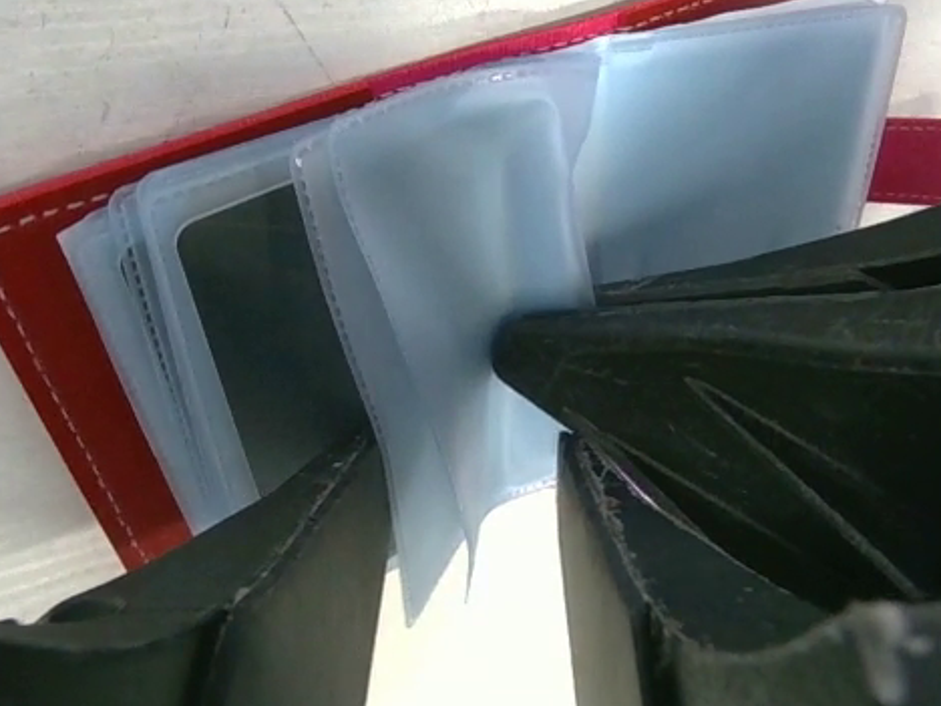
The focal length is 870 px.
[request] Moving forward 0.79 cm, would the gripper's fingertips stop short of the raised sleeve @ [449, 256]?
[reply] Yes.
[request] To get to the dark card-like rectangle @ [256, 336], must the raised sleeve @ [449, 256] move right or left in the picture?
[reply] Left.
